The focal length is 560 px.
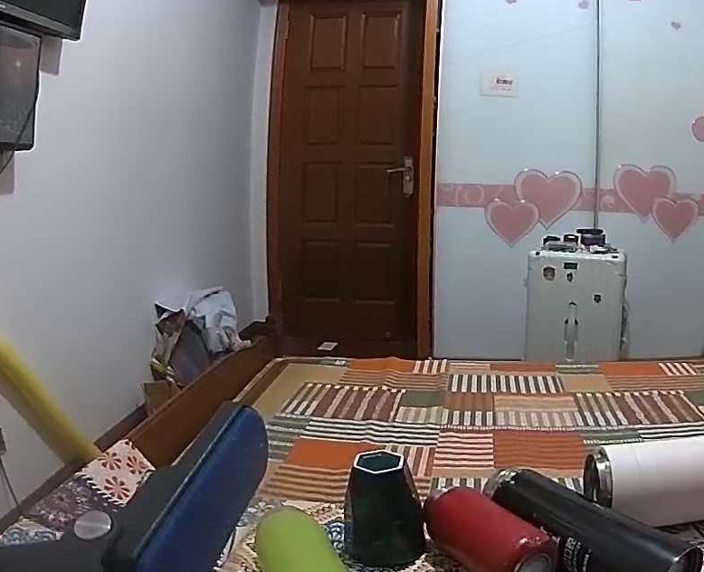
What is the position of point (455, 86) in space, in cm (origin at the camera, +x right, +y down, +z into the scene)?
(41.3, -84.0, 220.8)

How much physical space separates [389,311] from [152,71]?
1.748 metres

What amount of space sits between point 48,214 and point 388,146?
1.883m

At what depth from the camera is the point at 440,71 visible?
2208 millimetres

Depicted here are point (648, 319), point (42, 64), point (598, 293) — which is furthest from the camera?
point (648, 319)

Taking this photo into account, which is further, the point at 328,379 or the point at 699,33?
the point at 699,33

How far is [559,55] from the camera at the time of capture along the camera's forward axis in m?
2.084

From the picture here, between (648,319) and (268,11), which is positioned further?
(268,11)

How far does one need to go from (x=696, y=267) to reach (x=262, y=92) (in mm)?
2422

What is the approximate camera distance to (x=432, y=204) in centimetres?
230.6

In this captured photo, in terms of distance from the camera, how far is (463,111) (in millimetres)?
2220

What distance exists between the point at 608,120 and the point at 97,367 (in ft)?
7.168

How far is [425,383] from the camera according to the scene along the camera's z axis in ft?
4.557

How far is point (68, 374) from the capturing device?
4.998 feet

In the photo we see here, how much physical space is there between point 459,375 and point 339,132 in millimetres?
1851

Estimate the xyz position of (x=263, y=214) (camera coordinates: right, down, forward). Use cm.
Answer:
(-50.4, -38.7, 309.2)

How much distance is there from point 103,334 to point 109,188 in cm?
47.1

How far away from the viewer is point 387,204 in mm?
2922

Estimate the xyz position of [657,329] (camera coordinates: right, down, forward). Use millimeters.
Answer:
(1329, 212, 2179)

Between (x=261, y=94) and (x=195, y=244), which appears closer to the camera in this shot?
(x=195, y=244)

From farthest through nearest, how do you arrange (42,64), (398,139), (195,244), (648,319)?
(398,139), (195,244), (648,319), (42,64)

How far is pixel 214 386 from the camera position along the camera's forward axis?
1.184 meters

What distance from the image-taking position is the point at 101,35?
153.9cm
